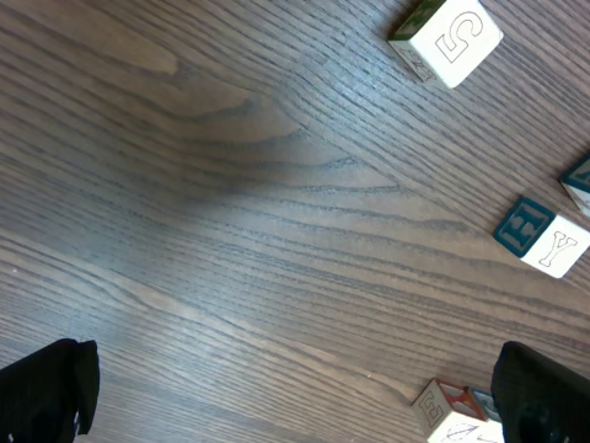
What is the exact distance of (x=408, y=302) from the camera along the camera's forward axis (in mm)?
259

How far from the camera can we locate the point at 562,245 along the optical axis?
0.219m

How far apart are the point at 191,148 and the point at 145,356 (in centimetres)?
13.8

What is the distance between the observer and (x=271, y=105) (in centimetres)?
19.8

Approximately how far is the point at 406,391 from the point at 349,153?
0.186 metres

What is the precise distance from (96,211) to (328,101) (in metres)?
0.134

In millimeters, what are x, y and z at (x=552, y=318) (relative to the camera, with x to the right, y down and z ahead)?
(179, 67, 282)

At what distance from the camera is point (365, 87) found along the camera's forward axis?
201 mm

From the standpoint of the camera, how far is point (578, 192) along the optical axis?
0.224m

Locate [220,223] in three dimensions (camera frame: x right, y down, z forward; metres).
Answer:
(-0.041, 0.001, 0.220)

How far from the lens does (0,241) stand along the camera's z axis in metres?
0.207

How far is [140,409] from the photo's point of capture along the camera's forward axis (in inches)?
10.50

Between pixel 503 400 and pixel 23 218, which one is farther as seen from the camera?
pixel 23 218

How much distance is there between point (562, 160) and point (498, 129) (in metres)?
0.047

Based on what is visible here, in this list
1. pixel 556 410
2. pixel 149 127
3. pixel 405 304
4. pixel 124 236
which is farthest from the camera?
pixel 405 304

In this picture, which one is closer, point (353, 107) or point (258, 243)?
point (353, 107)

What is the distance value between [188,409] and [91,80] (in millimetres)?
216

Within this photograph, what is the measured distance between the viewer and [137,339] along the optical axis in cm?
24.3

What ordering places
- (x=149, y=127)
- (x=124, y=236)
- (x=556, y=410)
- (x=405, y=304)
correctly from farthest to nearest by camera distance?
(x=405, y=304), (x=124, y=236), (x=149, y=127), (x=556, y=410)

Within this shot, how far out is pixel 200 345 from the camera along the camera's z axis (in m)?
0.251

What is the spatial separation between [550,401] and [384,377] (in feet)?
0.729

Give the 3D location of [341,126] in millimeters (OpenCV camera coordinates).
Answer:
(24, -49, 207)
